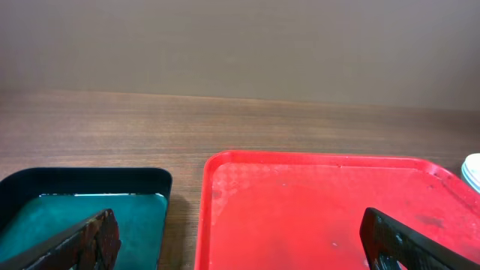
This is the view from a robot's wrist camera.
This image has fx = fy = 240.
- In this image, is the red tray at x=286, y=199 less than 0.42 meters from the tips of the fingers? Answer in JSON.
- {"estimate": true}
